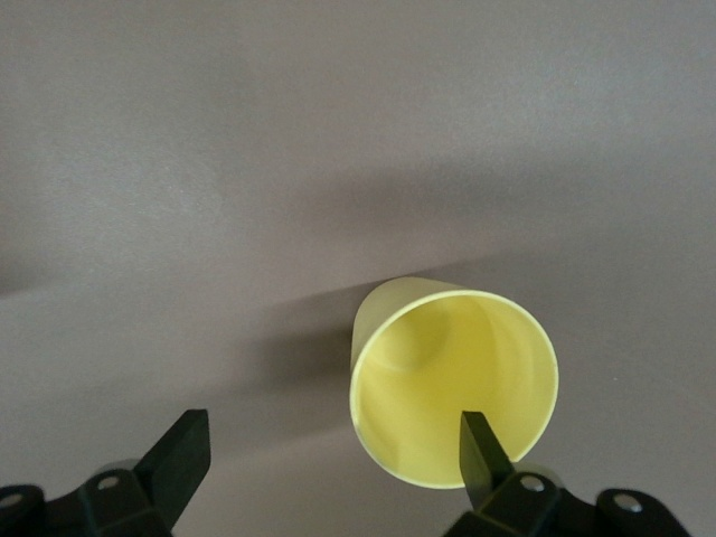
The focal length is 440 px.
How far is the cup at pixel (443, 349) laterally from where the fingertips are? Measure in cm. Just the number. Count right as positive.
5.4
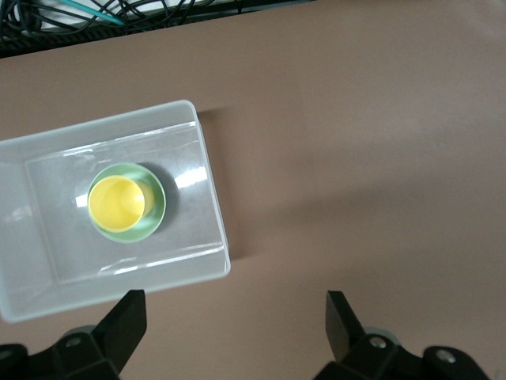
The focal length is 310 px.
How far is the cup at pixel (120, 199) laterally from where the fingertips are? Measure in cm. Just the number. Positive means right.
-19.0
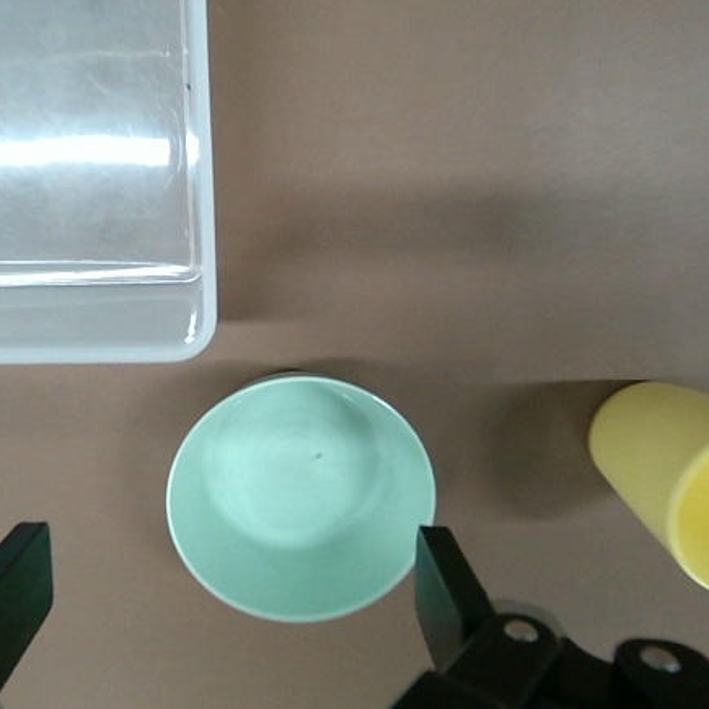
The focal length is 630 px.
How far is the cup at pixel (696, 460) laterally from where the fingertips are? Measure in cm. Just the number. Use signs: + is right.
17.3
